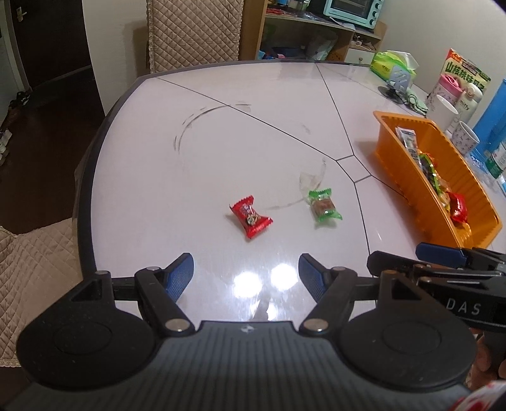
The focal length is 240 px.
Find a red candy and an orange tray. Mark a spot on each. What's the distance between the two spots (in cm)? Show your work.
Red candy: at (253, 223), depth ≈ 24.1 cm
Orange tray: at (433, 218), depth ≈ 24.9 cm
Difference in the image plane ≈ 24.9 cm
Depth difference = 24.9 - 24.1 = 0.8 cm
Total distance = √(difference in the image plane² + depth difference²) = √(24.9² + 0.8²) = 24.9 cm
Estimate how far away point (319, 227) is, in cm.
26.6
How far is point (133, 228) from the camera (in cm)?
23.6
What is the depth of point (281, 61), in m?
0.54
